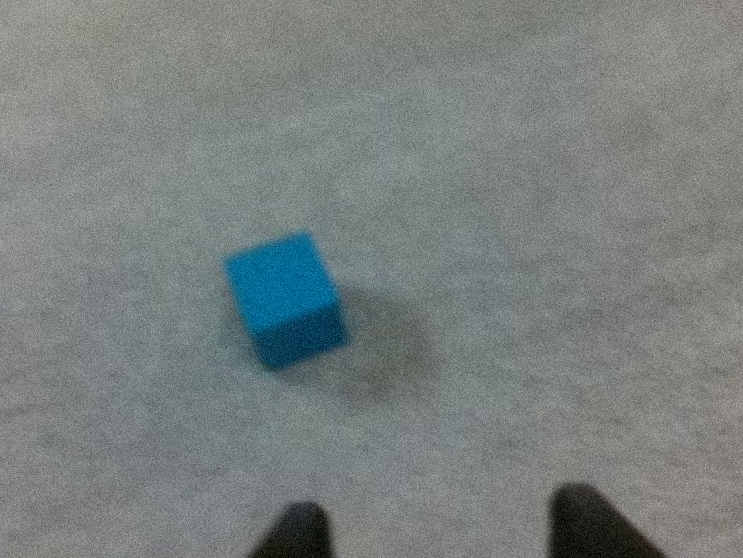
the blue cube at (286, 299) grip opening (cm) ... 3.8
